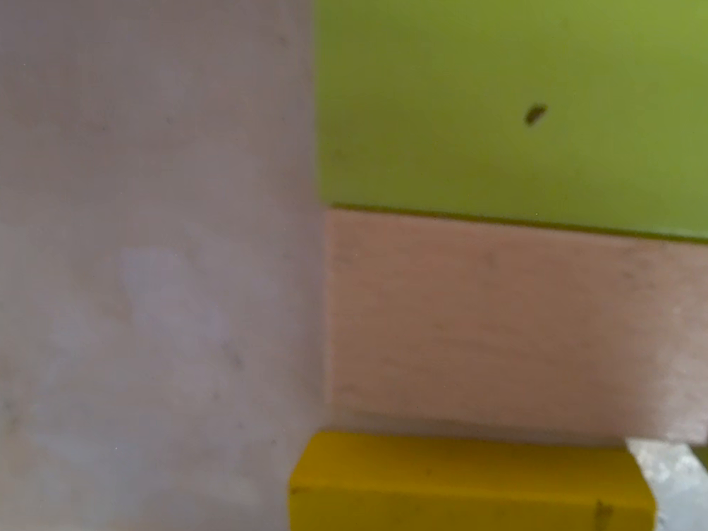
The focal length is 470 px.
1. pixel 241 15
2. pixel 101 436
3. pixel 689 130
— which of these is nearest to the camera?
pixel 689 130

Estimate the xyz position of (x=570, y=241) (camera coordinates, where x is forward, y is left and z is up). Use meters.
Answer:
(0.060, -0.029, 0.003)

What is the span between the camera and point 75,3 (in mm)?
84

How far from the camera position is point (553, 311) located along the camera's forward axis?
6.2cm

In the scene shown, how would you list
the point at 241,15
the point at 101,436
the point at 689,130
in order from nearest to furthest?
the point at 689,130, the point at 241,15, the point at 101,436

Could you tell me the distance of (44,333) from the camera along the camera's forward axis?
100 mm

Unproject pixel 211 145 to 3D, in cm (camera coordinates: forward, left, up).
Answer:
(8.4, 2.1, 1.7)

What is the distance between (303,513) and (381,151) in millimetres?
55

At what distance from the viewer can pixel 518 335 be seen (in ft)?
0.212

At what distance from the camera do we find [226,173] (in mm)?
84

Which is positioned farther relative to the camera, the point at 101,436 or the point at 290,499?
the point at 101,436

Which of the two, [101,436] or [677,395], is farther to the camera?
[101,436]

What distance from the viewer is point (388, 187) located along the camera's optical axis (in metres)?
0.064

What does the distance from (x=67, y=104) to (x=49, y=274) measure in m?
0.028

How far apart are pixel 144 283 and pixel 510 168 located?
66 mm

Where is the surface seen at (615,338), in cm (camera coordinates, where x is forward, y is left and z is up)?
(6.1, -3.7, -1.0)

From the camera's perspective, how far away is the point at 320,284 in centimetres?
8.5

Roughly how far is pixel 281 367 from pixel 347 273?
0.100ft

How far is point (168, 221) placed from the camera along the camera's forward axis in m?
0.089

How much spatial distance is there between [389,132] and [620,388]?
47 millimetres

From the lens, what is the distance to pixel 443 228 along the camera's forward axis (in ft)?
0.208

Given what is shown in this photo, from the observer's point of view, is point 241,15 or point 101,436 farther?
point 101,436

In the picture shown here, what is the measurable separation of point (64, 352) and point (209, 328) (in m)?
0.028
